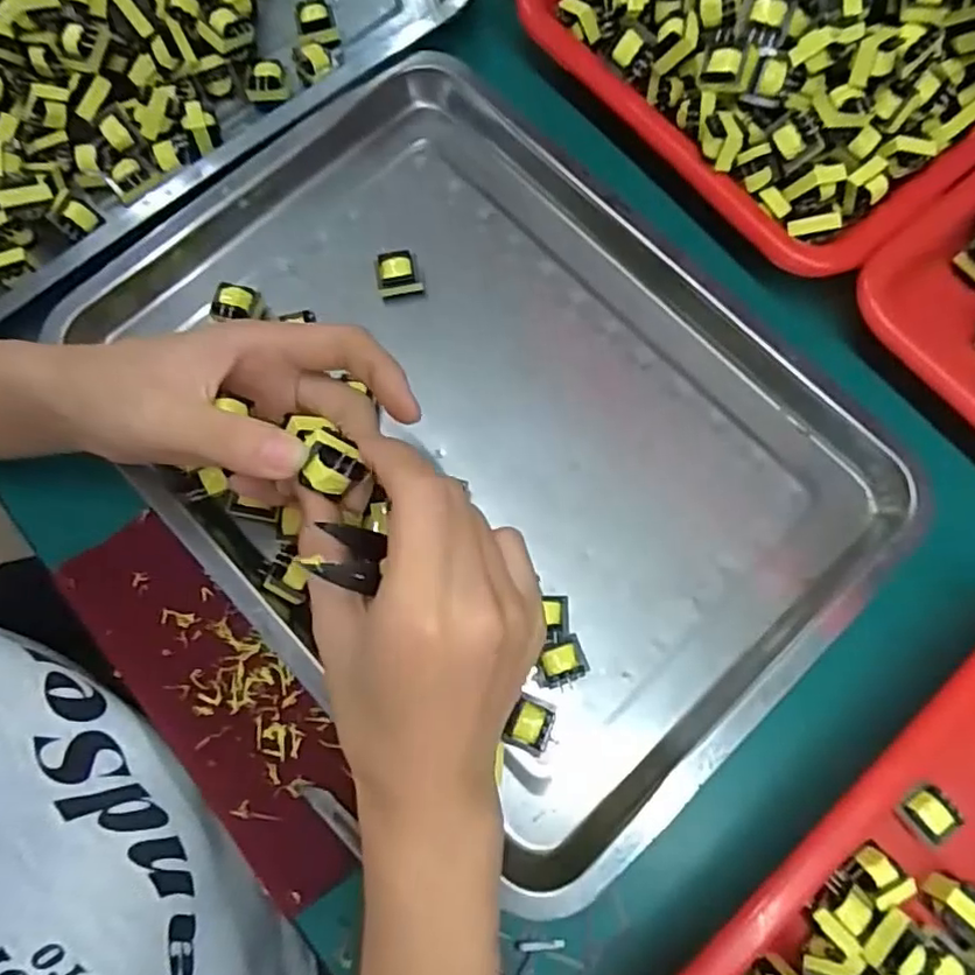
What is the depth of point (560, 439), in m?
0.34
